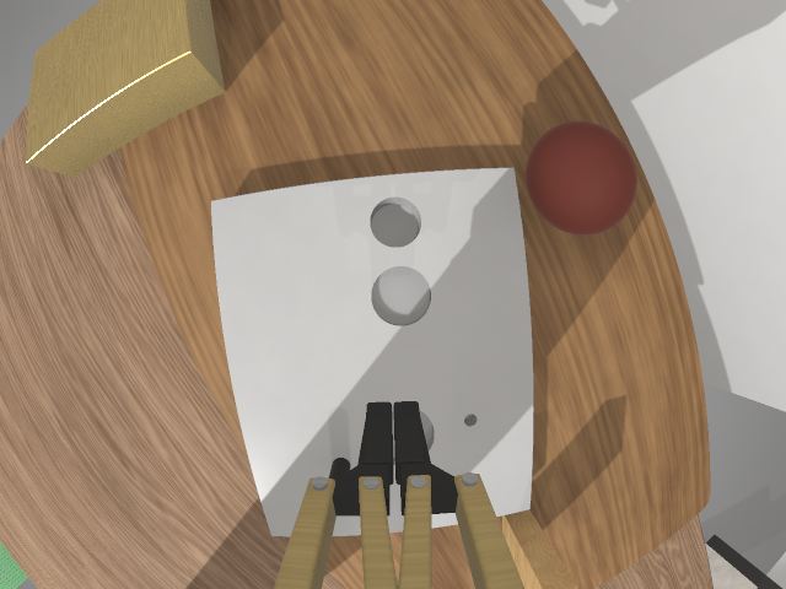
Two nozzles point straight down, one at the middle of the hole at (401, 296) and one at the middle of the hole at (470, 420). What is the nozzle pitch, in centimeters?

8.2 cm.

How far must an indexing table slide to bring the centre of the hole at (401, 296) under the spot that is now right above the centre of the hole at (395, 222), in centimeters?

3.9 cm.

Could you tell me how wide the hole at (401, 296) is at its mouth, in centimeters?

3.2 cm.

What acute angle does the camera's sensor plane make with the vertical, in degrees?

86 degrees.

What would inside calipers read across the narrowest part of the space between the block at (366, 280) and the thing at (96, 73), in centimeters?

8.2 cm.

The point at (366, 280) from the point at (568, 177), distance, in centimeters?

11.7 cm.

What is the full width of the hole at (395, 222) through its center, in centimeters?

2.7 cm.

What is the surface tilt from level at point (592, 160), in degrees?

21 degrees.

